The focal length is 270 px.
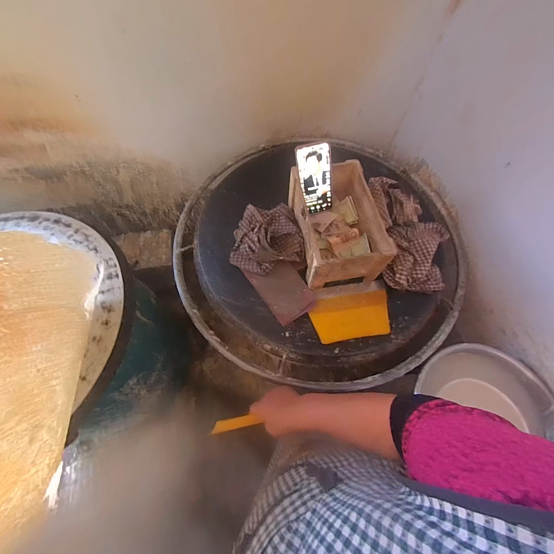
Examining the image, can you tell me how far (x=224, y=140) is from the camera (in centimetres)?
86.2

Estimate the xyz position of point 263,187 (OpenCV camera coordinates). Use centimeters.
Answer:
(-4.0, -27.0, 78.2)

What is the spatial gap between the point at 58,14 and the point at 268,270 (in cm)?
69.4

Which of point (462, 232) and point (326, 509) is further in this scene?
point (462, 232)

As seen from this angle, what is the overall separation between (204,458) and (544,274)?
131.3 cm

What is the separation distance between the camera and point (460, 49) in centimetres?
61.2

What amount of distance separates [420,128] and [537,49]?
0.389 metres

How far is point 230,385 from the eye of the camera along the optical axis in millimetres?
1273

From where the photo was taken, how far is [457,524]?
170 mm

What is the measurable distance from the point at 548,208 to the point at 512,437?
1.580 feet

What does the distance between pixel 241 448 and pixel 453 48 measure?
1.535 meters

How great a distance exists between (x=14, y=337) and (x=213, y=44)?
75.9 cm

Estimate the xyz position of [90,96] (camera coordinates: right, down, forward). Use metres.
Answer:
(-0.484, -0.472, 0.684)

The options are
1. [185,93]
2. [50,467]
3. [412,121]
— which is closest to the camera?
[50,467]

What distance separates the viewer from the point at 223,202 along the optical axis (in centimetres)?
72.1

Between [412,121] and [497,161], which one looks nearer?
[497,161]

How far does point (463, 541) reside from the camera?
159 millimetres

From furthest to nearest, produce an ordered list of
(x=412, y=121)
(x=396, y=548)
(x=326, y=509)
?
1. (x=412, y=121)
2. (x=326, y=509)
3. (x=396, y=548)

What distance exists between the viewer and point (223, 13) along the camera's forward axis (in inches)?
24.04

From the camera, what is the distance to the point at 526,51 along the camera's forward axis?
463 millimetres

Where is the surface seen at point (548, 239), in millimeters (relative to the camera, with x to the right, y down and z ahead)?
(524, -74, 502)

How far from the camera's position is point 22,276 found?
0.413 m

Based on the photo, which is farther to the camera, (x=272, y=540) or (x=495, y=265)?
(x=495, y=265)
